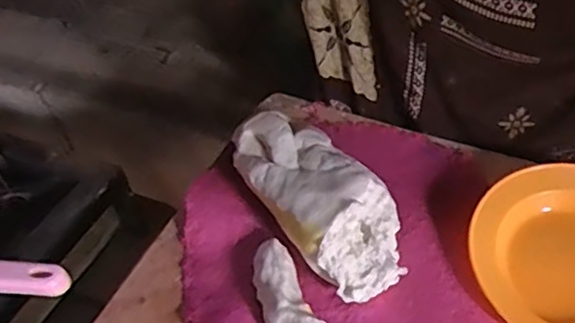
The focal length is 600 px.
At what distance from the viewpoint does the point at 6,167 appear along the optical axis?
0.887m

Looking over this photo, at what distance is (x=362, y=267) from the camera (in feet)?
1.838

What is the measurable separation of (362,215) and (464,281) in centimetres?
11.7

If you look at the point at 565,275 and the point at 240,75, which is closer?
the point at 565,275

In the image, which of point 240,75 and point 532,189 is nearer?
point 532,189

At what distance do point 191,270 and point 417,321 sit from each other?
0.234 meters

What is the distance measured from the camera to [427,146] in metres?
0.716

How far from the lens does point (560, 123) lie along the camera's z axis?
0.655 meters

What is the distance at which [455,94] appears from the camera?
2.262ft

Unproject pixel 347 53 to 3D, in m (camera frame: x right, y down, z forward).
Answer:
(0.073, -0.130, 0.710)

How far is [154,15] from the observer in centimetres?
119.8

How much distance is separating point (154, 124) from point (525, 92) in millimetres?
676

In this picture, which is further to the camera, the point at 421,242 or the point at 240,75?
the point at 240,75

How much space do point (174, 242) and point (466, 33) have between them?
1.261ft

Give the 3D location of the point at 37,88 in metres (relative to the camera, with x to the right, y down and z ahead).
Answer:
(-0.454, -0.136, 1.176)

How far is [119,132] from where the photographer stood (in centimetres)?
113.7

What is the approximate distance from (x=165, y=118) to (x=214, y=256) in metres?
0.500

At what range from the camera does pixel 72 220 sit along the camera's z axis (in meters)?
0.800

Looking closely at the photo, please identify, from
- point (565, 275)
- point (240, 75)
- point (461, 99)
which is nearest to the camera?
point (565, 275)

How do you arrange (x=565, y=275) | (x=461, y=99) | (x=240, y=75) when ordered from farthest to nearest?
(x=240, y=75)
(x=461, y=99)
(x=565, y=275)

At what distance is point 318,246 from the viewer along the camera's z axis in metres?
0.548

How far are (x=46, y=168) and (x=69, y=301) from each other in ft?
0.643

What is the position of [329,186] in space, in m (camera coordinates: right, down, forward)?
(0.041, 0.023, 0.564)
